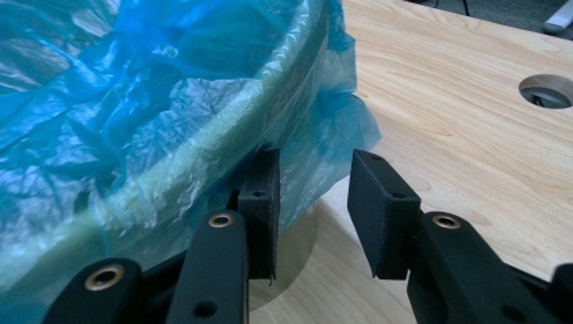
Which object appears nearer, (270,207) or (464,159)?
(270,207)

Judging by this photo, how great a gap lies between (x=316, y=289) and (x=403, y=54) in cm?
29.8

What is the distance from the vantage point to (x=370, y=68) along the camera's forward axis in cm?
36.5

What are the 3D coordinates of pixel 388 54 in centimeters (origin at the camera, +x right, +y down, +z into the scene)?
(13.0, -13.6, 37.2)

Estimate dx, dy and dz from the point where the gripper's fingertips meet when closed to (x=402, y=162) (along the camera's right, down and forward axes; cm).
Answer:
(10.2, -0.5, 16.7)

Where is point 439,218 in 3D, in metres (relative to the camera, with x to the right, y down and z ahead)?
(0.037, 0.014, 0.070)

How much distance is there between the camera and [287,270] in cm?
24.4

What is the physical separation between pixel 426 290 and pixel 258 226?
4.1cm

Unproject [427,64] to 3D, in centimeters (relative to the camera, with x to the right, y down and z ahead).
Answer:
(16.9, -11.6, 34.8)

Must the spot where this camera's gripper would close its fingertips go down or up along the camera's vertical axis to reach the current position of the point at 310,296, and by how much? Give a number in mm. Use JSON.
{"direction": "down", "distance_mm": 99}

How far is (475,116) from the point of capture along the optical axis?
0.957ft

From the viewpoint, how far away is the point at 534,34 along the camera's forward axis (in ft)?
1.11

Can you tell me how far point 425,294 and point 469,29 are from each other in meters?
0.41

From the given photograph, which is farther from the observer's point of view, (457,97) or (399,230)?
(457,97)

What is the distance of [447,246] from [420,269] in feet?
0.04

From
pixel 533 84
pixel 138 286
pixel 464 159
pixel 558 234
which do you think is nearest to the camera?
pixel 138 286

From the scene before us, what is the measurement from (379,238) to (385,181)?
0.01m

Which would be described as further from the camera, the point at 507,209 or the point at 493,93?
the point at 493,93

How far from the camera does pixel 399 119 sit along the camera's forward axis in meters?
0.31

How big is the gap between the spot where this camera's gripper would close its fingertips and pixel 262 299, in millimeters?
164

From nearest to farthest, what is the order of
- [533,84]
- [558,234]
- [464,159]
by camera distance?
[558,234], [464,159], [533,84]

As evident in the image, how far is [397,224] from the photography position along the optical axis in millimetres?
74

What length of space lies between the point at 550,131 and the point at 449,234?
0.953 ft

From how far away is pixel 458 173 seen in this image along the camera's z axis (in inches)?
10.30

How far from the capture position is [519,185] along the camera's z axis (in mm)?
244

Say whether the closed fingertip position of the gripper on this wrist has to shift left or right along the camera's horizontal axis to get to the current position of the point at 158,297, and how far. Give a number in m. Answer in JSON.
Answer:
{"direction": "left", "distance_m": 0.036}

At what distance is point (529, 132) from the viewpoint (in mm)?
269
